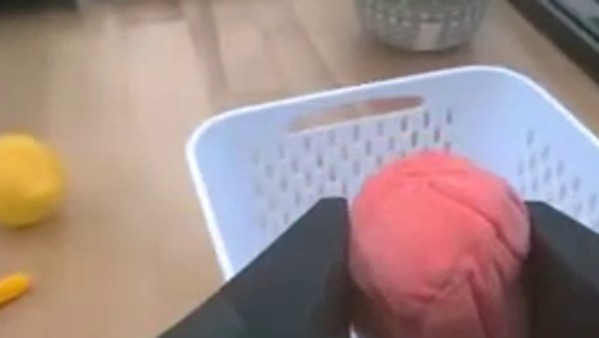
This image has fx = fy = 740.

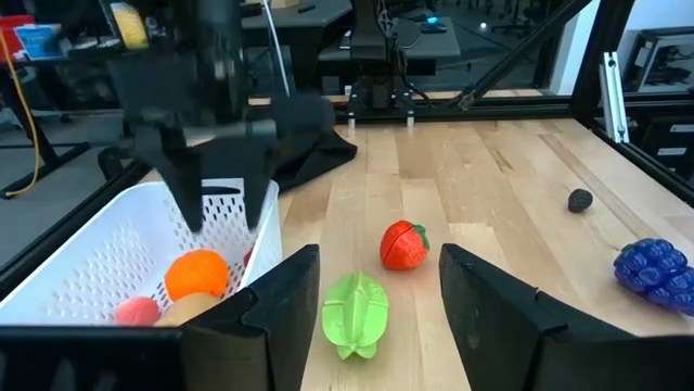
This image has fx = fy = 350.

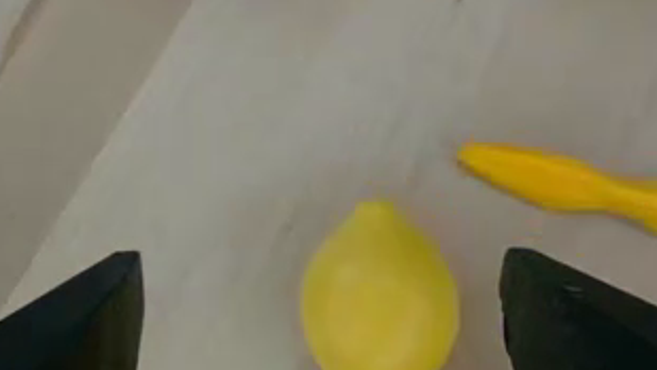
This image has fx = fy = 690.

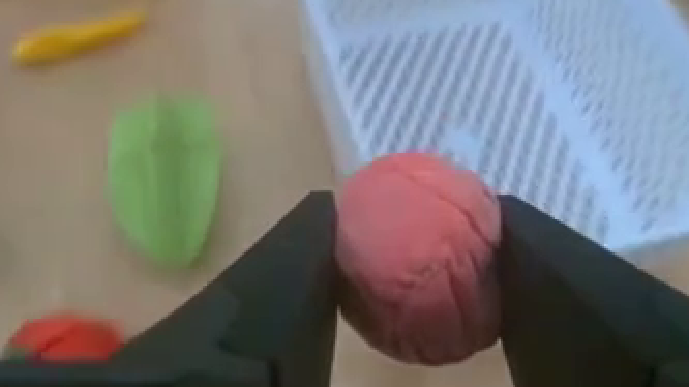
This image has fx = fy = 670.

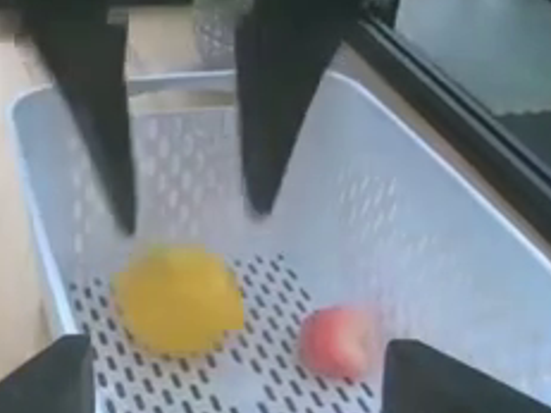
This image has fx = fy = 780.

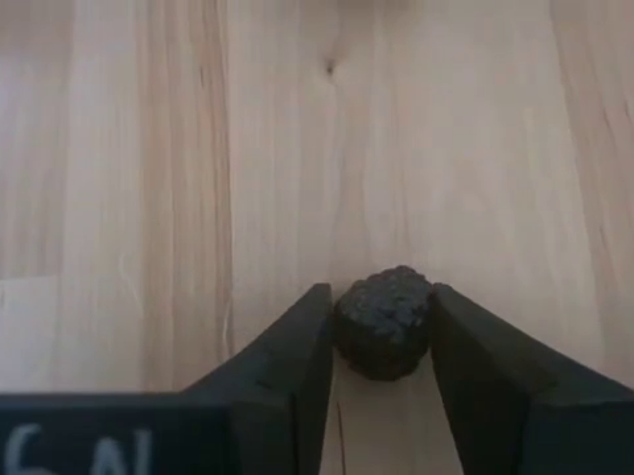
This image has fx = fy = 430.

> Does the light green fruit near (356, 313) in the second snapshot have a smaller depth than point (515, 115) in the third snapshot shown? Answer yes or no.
No.
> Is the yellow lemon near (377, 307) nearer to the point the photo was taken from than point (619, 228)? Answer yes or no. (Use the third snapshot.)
Yes.
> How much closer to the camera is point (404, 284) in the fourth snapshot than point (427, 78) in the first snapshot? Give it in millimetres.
216 millimeters.
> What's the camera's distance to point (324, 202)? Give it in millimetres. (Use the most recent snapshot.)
Approx. 109 millimeters.
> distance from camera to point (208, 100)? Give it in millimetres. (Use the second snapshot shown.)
Approx. 220 millimeters.
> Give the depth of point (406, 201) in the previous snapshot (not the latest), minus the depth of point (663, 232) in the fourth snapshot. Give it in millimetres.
78 millimeters.
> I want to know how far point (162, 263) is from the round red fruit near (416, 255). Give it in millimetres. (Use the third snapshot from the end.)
Approx. 208 millimeters.
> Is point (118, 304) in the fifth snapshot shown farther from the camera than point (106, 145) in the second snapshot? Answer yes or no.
No.
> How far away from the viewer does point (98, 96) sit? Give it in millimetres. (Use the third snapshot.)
Approx. 221 millimeters.
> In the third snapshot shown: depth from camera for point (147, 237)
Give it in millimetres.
Approx. 219 millimeters.
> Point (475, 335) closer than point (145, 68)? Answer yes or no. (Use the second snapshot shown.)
Yes.
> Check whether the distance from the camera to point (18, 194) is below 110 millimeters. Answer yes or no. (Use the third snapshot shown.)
No.
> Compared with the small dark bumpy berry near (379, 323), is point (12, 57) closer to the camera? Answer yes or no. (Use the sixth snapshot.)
No.
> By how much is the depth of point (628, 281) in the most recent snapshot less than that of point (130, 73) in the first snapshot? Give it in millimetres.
381 millimeters.
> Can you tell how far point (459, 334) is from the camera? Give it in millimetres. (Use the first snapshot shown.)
Approx. 93 millimeters.
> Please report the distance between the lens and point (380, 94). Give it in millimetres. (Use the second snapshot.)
Approx. 640 millimeters.
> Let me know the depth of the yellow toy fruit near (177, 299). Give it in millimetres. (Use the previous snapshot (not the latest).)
Approx. 293 millimeters.
